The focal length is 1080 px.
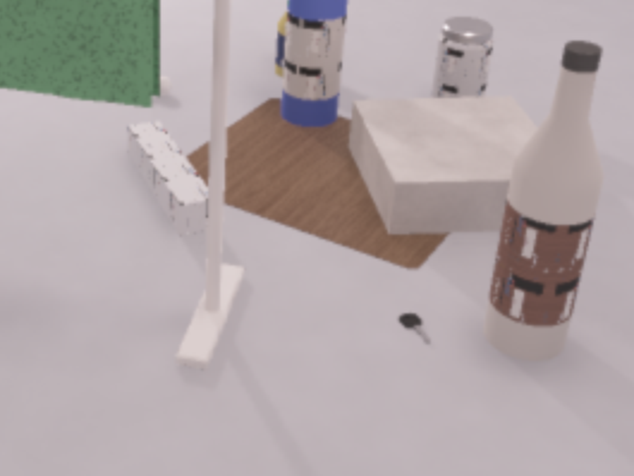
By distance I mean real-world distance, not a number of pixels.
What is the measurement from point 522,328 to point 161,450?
358 mm

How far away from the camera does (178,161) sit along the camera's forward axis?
49.44 inches

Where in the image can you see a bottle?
(317, 25)

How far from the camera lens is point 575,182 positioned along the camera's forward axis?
96.6 centimetres

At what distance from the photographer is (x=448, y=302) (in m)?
1.134

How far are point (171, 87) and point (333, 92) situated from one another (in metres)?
0.231

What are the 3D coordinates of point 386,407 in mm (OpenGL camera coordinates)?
(59, -149, -990)

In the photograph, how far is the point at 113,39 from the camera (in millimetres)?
920

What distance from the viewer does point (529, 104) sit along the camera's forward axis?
5.087 feet

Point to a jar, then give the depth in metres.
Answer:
[462, 58], 1.442 metres

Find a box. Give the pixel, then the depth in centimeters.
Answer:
[439,161], 124.3 centimeters

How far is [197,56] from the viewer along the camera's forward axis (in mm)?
1619

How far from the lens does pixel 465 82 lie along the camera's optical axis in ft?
4.788

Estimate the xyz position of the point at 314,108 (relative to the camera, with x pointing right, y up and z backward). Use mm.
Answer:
(-3, 170, -1427)

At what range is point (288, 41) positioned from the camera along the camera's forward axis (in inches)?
55.05
